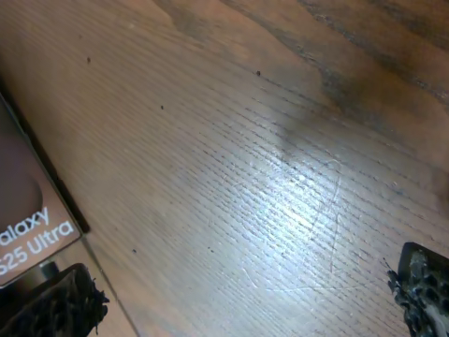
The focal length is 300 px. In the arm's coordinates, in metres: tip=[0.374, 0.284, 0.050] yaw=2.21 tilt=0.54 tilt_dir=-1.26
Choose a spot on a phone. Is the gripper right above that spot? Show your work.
Phone: pixel (13, 214)
Where the gripper would land: (296, 212)
Error right in the picture ≈ -0.225 m
Error up in the picture ≈ -0.042 m
Picture right, in the arm's axes = (cos(yaw), sin(yaw)) = (cos(2.21), sin(2.21)) = (-0.597, 0.803)
Picture up, in the arm's axes = (-sin(yaw), cos(yaw)) = (-0.803, -0.597)
Move = error right × picture right + error up × picture up = -0.225 × (-0.597, 0.803) + (-0.042) × (-0.803, -0.597) = (0.168, -0.156) m
Target = tip + move = (0.374, 0.284) + (0.168, -0.156) = (0.542, 0.128) m
Length of the move = √(0.168² + (-0.156)²) = 0.229 m
Lined up (within 0.02 m)? 0.229 ≥ 0.02, so no
